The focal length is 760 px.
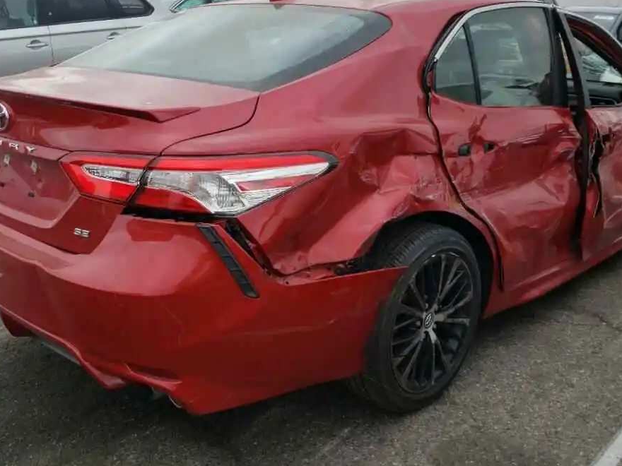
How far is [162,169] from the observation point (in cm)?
223

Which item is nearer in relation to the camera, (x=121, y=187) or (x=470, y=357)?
(x=121, y=187)

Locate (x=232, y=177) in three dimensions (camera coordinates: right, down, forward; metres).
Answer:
(-0.23, -0.17, 2.26)

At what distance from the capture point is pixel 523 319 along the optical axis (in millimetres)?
3902

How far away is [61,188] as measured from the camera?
2.46 metres

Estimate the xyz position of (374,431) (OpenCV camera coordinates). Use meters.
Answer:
(0.24, 0.76, 2.90)

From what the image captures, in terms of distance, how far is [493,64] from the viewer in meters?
3.26

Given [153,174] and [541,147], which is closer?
[153,174]

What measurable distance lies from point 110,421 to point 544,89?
242 cm

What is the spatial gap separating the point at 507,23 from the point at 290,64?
128 cm

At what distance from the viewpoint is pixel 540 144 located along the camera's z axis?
3.37 meters

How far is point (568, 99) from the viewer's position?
12.3 ft

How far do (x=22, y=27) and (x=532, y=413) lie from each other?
24.5 feet

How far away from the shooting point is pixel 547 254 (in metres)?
3.54

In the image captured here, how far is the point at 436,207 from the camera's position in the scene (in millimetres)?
2809

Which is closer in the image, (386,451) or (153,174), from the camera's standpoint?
(153,174)

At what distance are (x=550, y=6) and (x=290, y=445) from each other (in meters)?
2.48

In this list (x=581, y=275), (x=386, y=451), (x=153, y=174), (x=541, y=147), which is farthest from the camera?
(x=581, y=275)

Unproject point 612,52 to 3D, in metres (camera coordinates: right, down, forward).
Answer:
(1.73, -1.04, 4.28)

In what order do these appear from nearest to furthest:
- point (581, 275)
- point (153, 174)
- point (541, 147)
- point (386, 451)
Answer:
point (153, 174), point (386, 451), point (541, 147), point (581, 275)

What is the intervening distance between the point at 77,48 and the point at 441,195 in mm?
7043

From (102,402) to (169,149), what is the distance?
4.35 feet

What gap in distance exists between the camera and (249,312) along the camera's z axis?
232cm
